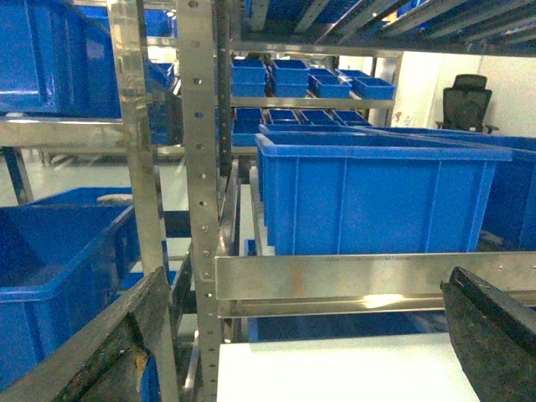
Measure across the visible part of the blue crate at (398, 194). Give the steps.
True size ≈ 33.4 cm
Edges: (263, 194), (488, 194)
Apparent size = 488 - 263 = 225 px
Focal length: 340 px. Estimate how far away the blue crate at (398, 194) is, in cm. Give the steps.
Distance from the camera = focal length · true size / apparent size = 340 · 33.4 / 225 = 50.5 cm
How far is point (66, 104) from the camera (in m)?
0.508
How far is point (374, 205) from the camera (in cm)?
48.0
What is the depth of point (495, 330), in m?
0.079
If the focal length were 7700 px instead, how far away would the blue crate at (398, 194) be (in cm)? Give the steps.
Distance from the camera = focal length · true size / apparent size = 7700 · 33.4 / 225 = 1143.0 cm
